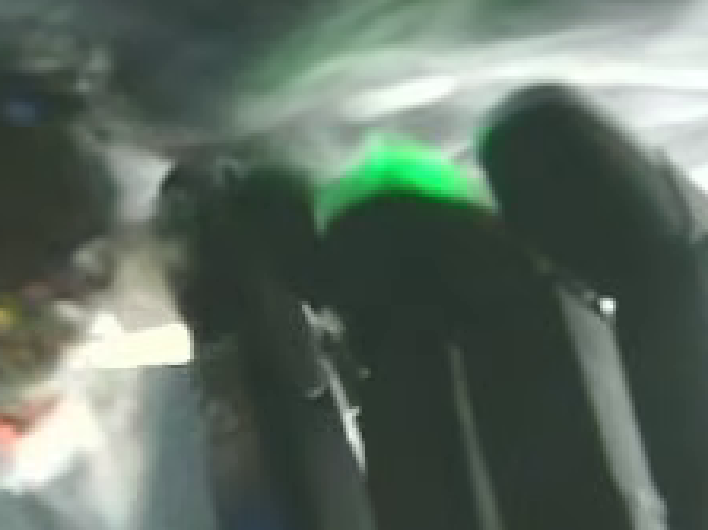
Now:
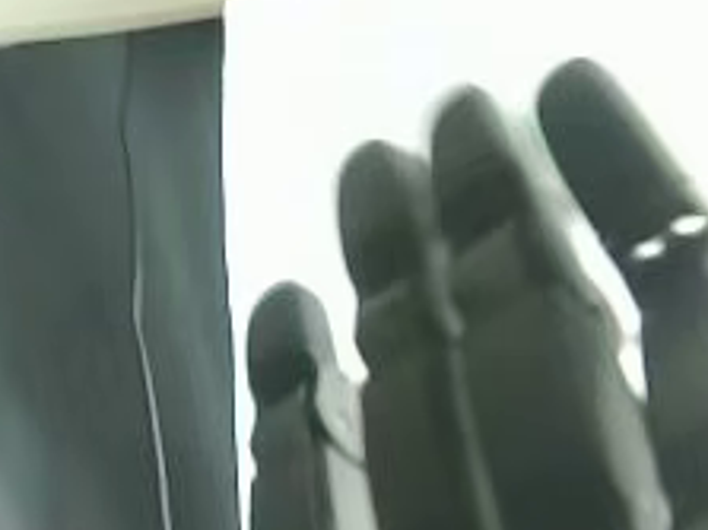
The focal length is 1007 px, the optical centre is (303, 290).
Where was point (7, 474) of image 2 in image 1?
out of view
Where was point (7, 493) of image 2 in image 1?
out of view
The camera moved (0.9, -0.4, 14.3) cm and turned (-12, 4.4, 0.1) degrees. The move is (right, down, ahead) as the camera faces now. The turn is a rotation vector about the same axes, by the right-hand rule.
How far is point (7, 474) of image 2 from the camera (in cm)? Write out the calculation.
Match in image 1: out of view, so can't triangulate
Estimated depth ~ 64.9 cm
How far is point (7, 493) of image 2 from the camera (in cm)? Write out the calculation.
Match in image 1: out of view, so can't triangulate
Estimated depth ~ 64.8 cm
